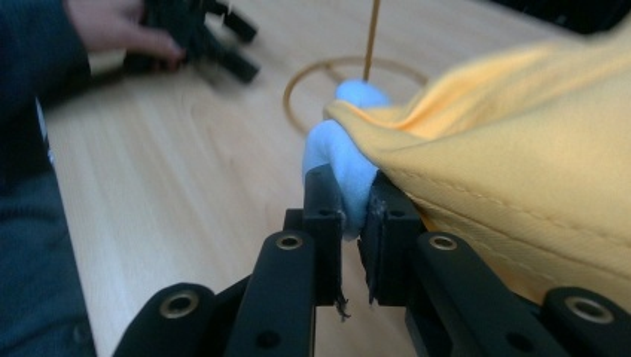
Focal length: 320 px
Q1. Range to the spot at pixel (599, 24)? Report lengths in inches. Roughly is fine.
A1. 50in

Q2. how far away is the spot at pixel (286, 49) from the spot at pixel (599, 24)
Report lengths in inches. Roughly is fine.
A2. 60in

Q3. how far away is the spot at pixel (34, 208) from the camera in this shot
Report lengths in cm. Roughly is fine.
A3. 26cm

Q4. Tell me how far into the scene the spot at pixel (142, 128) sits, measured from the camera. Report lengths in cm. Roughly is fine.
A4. 30cm

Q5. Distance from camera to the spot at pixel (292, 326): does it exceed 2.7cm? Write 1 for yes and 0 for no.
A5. 1

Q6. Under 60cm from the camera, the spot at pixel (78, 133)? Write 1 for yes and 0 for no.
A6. 1

